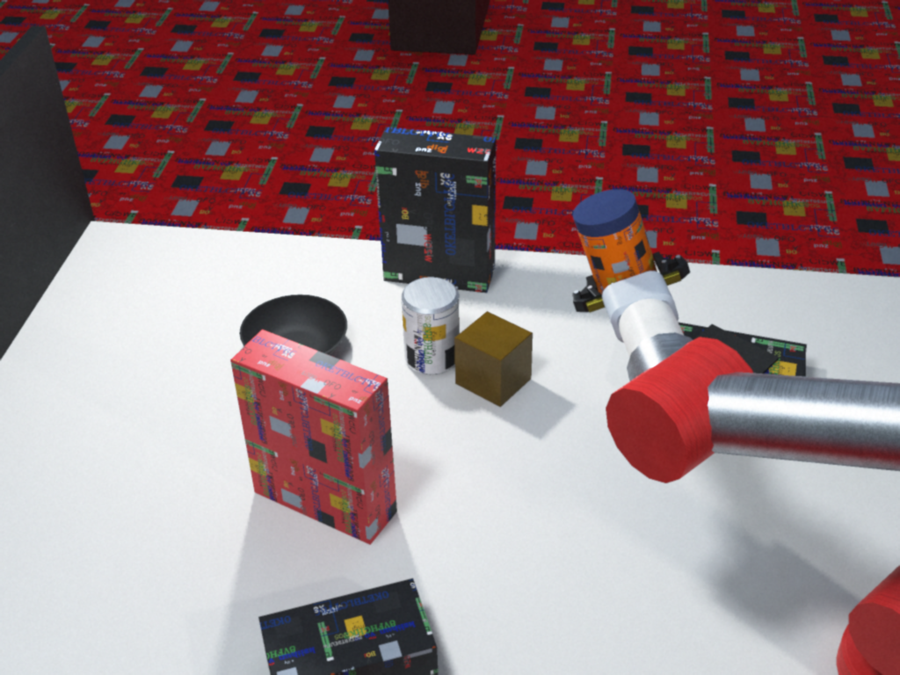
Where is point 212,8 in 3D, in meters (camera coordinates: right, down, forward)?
(-0.830, -1.149, 4.142)

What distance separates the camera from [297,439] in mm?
1290

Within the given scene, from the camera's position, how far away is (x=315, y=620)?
118.6cm

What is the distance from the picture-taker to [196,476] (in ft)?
4.67

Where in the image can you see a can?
(430, 324)

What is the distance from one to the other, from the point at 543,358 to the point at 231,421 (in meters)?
0.41

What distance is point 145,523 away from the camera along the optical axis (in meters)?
1.37

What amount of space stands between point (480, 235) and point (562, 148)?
1833 mm

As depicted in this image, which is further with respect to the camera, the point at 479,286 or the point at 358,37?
the point at 358,37

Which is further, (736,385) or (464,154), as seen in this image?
(464,154)

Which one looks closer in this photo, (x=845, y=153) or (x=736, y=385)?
(x=736, y=385)

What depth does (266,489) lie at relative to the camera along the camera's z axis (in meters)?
1.38

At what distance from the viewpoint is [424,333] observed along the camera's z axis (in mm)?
1506

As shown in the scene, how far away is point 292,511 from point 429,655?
0.956 ft

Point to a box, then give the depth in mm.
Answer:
[317,434], 1264 mm

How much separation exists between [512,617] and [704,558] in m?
0.23

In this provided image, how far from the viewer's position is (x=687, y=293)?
1.68 m

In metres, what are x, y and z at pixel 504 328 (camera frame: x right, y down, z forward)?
(0.069, -0.012, 1.501)

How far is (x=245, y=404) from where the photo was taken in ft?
4.27
